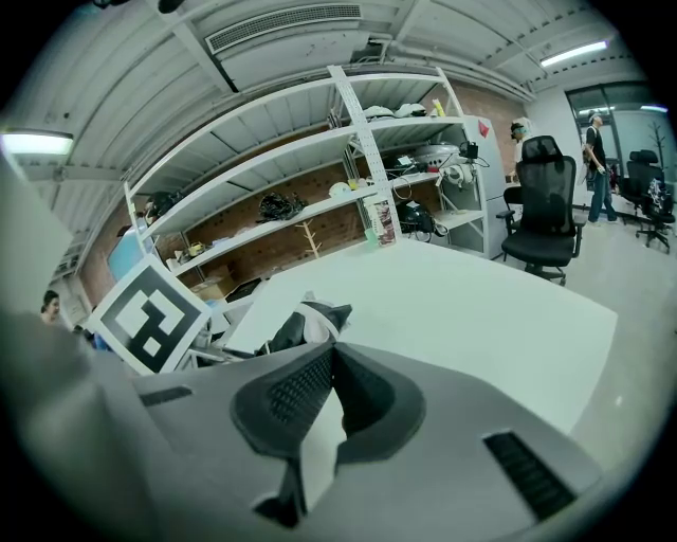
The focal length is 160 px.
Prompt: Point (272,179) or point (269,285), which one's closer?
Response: point (269,285)

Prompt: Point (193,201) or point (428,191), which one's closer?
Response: point (193,201)

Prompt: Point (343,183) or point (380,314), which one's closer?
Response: point (380,314)

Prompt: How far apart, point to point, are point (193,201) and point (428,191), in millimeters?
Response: about 2306 mm

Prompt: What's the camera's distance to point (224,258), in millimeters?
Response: about 1618 mm

